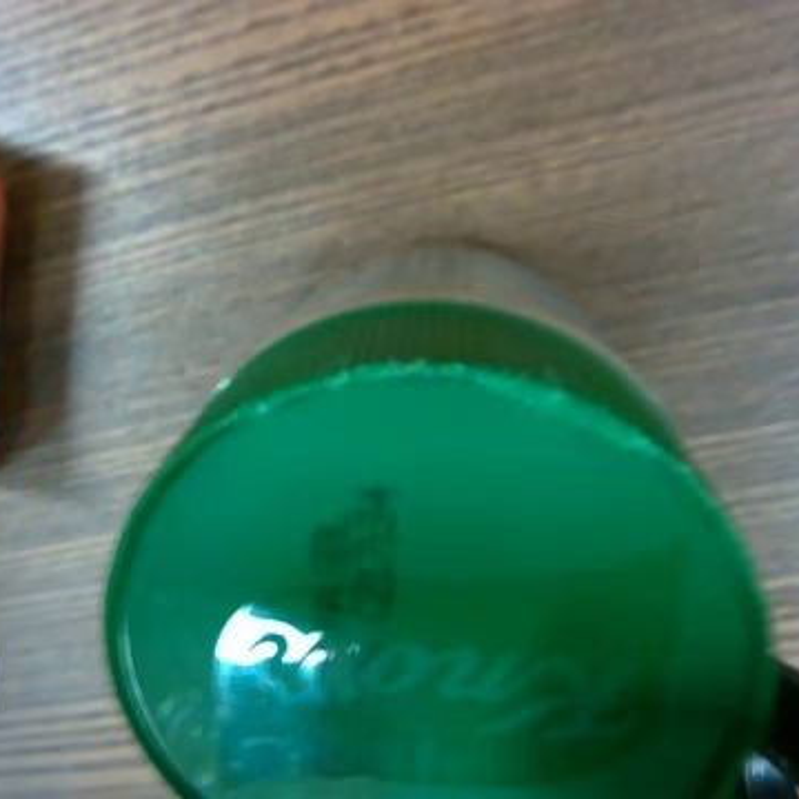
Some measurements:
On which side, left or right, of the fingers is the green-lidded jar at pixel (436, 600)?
Right, that's it.
